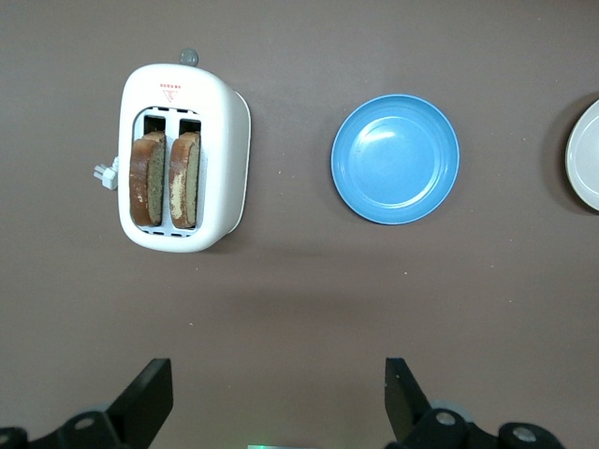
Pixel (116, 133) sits 57.3 centimeters from the camera.
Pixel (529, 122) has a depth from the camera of 56.9 centimeters.
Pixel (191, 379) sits 65.0 centimeters from the camera.
